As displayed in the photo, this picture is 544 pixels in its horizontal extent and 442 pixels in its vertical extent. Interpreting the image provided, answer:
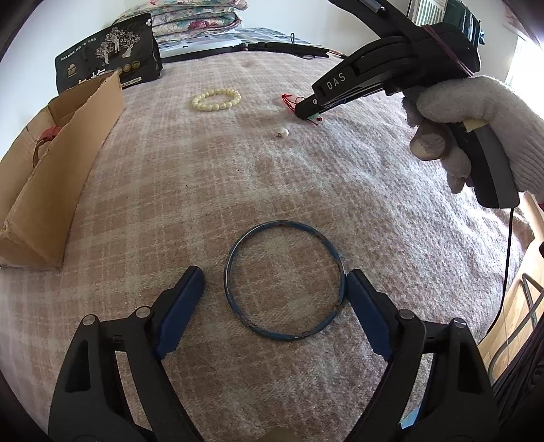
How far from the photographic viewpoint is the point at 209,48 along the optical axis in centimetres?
36.2

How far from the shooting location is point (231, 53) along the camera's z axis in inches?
15.56

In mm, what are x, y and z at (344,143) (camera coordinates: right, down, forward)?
(69, -69, 187)

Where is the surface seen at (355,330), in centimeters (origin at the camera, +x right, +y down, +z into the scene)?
(4.5, 6.4, 9.6)

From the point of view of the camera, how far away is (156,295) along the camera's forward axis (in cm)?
9.9

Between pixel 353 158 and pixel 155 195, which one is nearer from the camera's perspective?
pixel 155 195

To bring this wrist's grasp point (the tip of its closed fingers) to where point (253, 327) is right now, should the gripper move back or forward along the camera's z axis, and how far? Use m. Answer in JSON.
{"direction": "back", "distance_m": 0.035}

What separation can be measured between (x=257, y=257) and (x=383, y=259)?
82 millimetres

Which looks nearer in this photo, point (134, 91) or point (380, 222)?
point (380, 222)

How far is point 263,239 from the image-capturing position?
125 millimetres

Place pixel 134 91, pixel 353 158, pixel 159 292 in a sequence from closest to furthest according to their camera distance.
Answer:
pixel 159 292 → pixel 353 158 → pixel 134 91

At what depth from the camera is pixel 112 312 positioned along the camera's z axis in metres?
0.088

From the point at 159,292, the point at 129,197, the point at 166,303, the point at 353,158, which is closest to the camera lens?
the point at 166,303

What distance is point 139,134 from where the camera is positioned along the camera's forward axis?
0.178 m

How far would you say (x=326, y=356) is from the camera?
88mm

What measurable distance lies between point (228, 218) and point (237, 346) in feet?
0.252

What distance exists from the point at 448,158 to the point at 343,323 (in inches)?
5.16

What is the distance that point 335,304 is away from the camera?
10.5cm

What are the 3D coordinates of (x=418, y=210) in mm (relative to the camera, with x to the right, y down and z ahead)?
(126, -3, 149)

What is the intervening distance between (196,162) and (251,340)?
0.438 feet

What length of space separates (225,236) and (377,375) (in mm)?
123

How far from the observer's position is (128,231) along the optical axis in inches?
4.68

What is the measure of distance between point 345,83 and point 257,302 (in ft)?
0.452

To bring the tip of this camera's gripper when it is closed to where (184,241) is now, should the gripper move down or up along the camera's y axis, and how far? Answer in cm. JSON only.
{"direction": "up", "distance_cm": 1.9}

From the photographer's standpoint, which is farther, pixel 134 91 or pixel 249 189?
pixel 134 91

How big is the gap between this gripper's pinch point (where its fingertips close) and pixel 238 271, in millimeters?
26

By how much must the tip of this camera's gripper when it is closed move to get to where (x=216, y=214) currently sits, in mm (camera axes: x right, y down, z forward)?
(-36, -35, 1)
